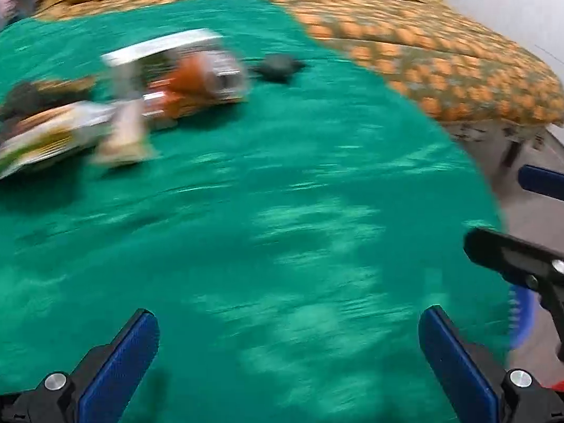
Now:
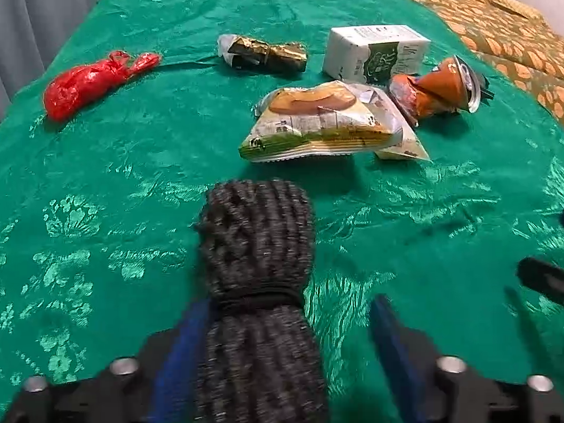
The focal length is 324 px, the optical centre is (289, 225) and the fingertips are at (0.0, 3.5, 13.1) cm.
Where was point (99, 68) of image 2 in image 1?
out of view
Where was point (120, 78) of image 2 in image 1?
out of view
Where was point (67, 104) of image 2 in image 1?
out of view
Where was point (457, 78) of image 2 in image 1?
[196, 69]
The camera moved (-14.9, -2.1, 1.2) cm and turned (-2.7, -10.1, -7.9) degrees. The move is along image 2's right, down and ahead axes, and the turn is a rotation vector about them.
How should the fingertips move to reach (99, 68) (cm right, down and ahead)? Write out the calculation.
In image 1: out of view, so can't triangulate
Estimated depth ≈ 23.2 cm
Right of the camera ≈ -17.4 cm
Down from the camera ≈ -14.2 cm
From the fingertips = (right, down, depth) - fingertips = (-17.4, -14.2, 23.2) - (0.0, 3.5, 13.1) = (-17.4, -17.7, 10.1) cm
Is that point where the fingertips would close? no
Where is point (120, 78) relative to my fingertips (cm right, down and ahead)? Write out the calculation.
In image 1: out of view, so can't triangulate
Estimated depth ≈ 25.4 cm
Right of the camera ≈ -16.0 cm
Down from the camera ≈ -13.9 cm
From the fingertips = (right, down, depth) - fingertips = (-16.0, -13.9, 25.4) - (0.0, 3.5, 13.1) = (-16.0, -17.4, 12.3) cm
Is that point where the fingertips would close? no
